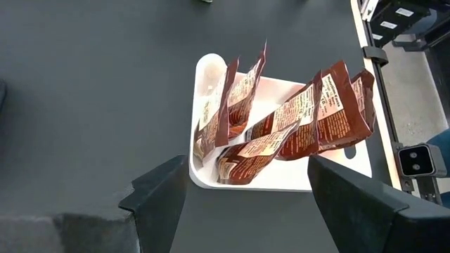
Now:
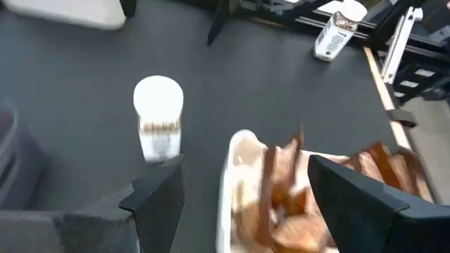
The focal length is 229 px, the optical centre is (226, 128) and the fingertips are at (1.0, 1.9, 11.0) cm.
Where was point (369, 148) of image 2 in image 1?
[330, 67]
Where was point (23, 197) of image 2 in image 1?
out of view
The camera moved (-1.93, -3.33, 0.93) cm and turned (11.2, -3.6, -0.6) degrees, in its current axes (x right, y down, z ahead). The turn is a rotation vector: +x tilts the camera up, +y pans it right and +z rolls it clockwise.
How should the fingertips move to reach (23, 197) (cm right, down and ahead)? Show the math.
Match in image 1: out of view, so can't triangulate
Estimated depth ≈ 22.2 cm
Right of the camera ≈ -20.0 cm
Down from the camera ≈ 6.7 cm
Offset = (right, down, depth) − fingertips = (-20.0, 6.7, 22.2) − (1.0, 1.9, 11.0) = (-21.0, 4.8, 11.2) cm
Between the fingers? no
